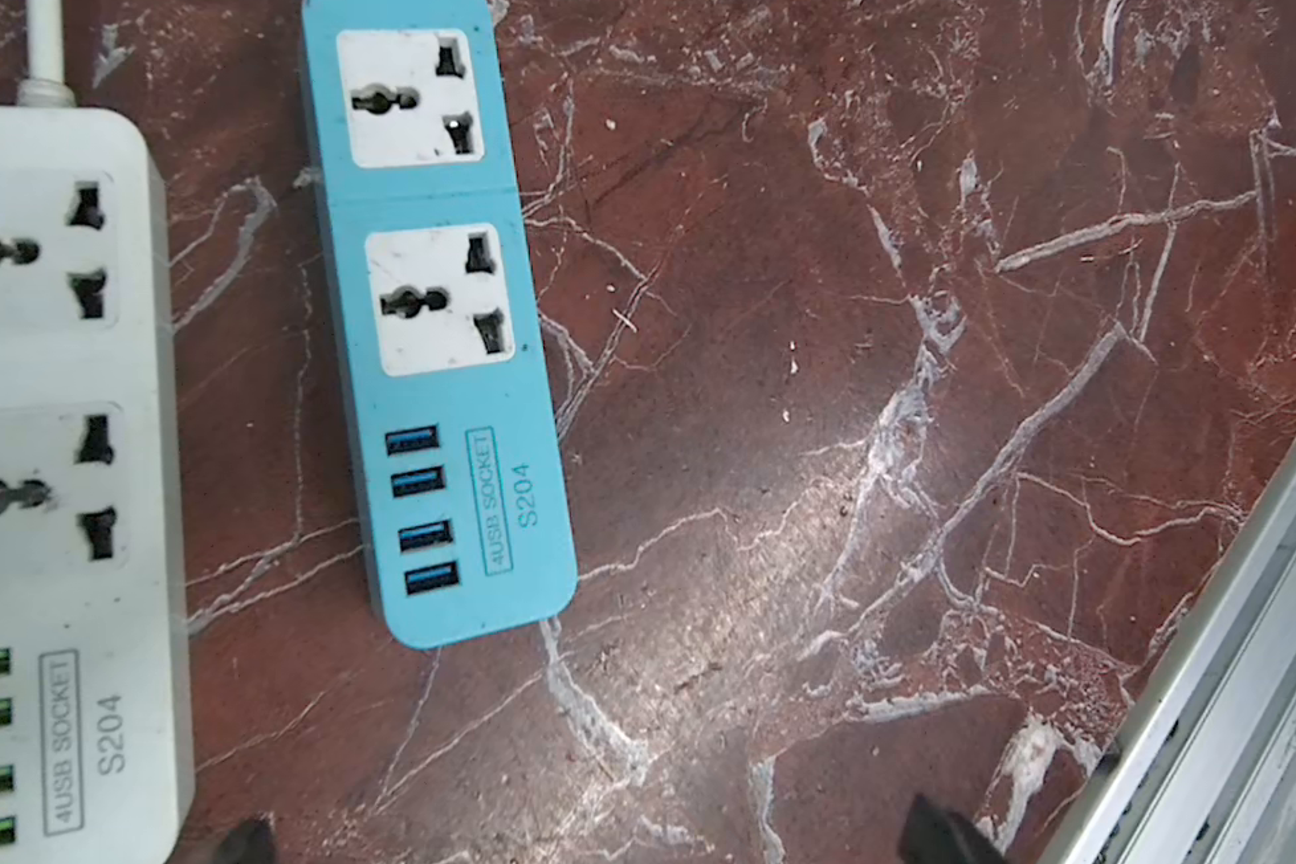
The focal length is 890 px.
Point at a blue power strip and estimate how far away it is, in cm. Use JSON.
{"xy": [408, 127], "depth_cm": 22.9}
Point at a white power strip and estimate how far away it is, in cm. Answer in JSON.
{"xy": [47, 685], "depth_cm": 18.6}
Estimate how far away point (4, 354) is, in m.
0.192
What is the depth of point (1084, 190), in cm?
34.3
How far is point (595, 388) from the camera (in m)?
0.268
